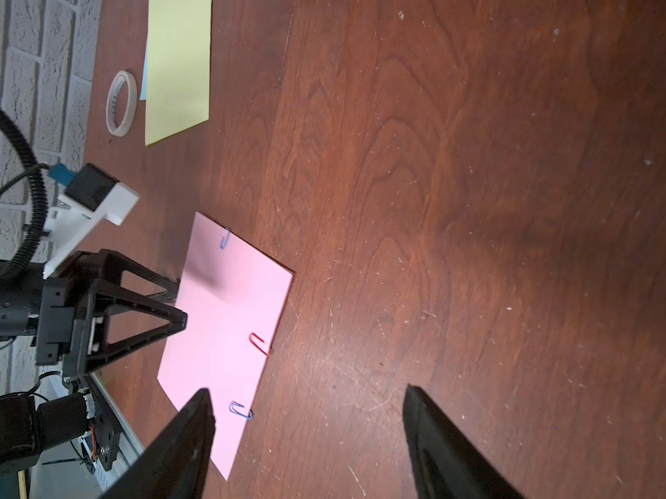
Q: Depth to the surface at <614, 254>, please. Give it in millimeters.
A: Maybe 136 mm.
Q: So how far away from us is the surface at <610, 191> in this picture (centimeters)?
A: Depth: 13.7 cm.
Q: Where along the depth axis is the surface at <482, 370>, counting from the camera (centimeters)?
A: 16.1 cm, roughly.
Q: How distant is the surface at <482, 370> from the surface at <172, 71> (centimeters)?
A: That's roughly 42.5 cm.
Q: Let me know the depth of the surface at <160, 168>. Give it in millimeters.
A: Its depth is about 342 mm.
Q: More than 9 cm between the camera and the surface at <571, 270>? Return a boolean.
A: True
